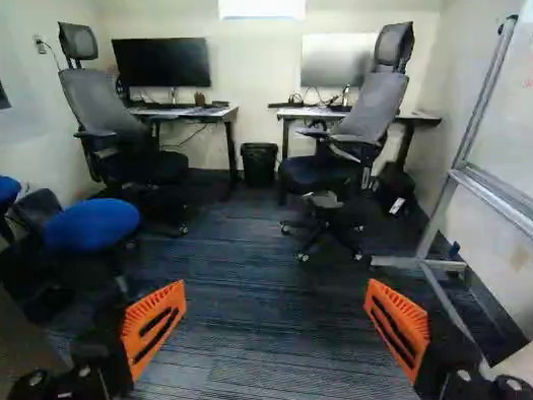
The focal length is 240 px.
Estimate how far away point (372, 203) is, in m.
2.274
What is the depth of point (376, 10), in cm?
190.5
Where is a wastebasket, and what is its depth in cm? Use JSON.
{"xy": [259, 155], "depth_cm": 242.0}
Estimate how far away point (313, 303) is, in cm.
131.6
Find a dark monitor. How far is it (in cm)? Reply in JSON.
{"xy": [162, 63], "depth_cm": 209.5}
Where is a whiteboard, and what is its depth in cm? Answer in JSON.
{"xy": [530, 140], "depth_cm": 75.9}
